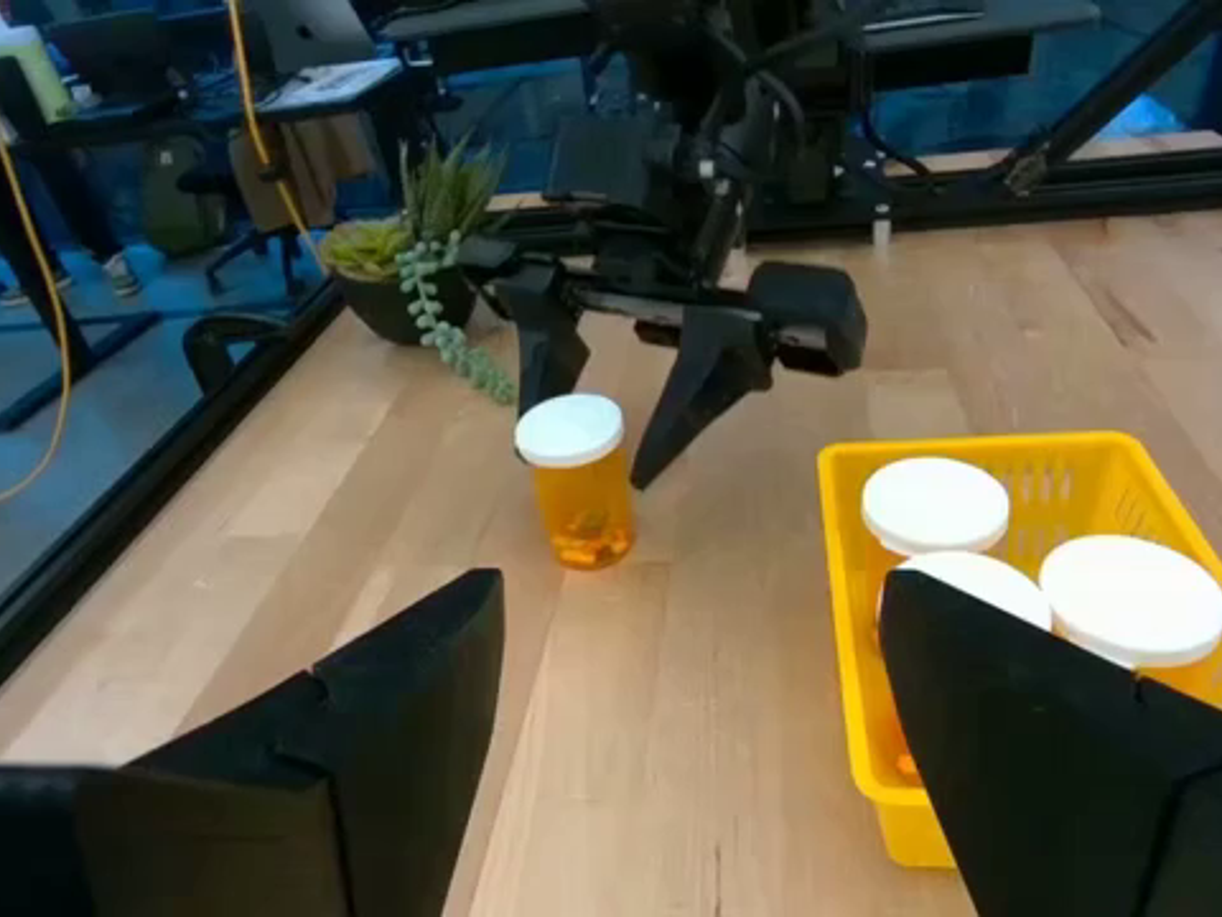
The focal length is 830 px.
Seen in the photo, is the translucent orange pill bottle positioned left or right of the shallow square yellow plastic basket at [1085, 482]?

Left

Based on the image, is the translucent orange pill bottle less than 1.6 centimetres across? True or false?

False

